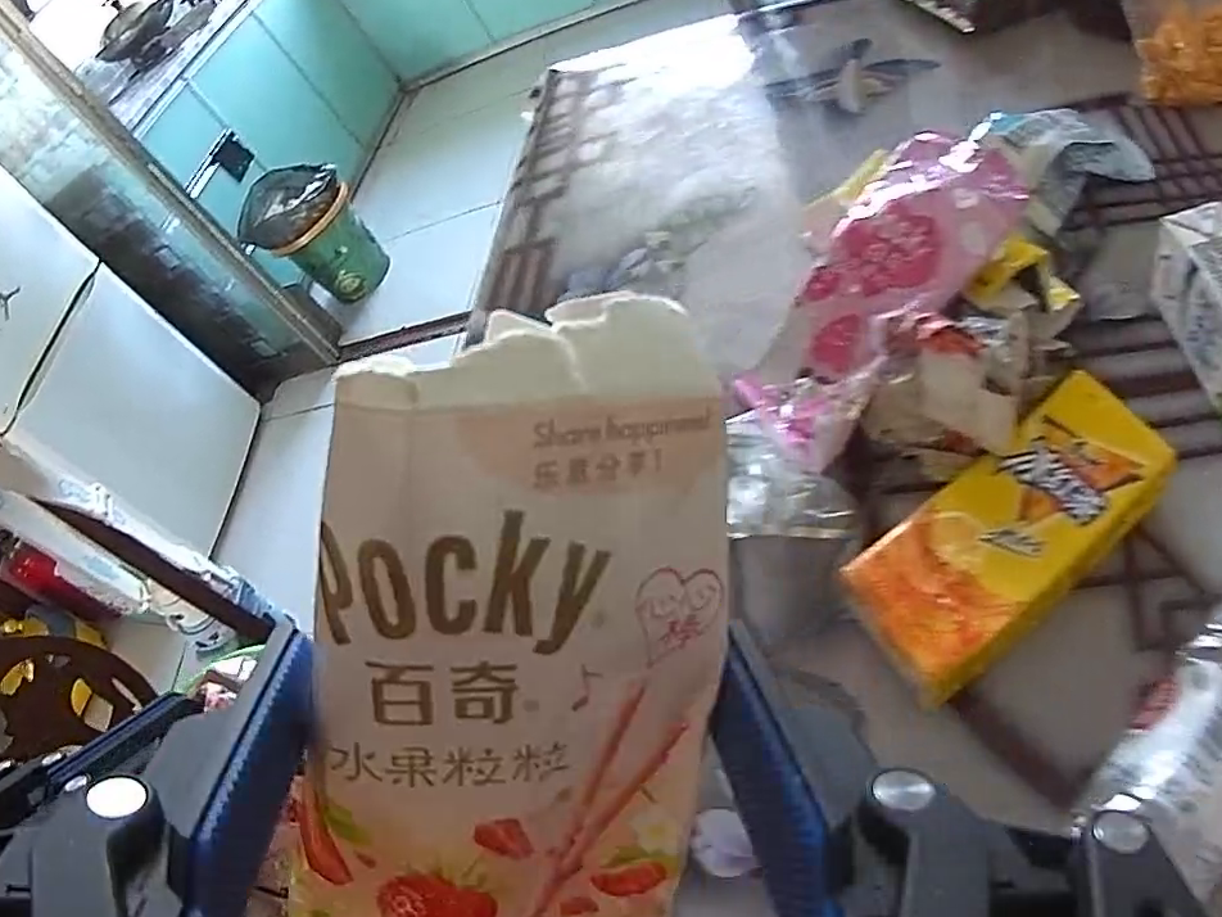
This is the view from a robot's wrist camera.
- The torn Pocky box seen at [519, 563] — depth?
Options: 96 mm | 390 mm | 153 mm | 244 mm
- 96 mm
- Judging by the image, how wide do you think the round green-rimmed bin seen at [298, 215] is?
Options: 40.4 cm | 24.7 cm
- 24.7 cm
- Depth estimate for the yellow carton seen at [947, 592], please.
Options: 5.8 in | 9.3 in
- 9.3 in
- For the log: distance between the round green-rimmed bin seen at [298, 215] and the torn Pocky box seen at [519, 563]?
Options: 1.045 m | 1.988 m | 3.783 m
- 1.988 m
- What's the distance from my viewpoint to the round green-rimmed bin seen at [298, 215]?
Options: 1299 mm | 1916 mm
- 1916 mm
